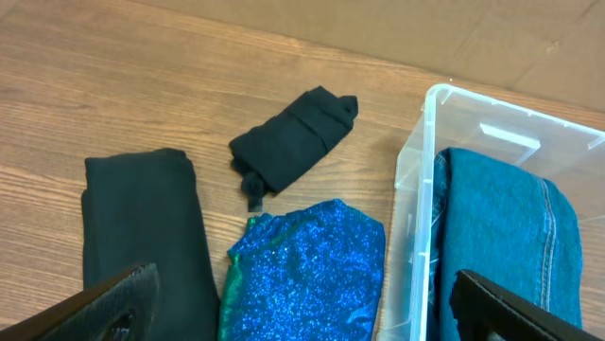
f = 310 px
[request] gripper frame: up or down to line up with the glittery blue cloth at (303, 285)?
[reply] Down.
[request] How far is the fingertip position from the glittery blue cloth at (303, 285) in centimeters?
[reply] Approximately 23.7 centimetres.
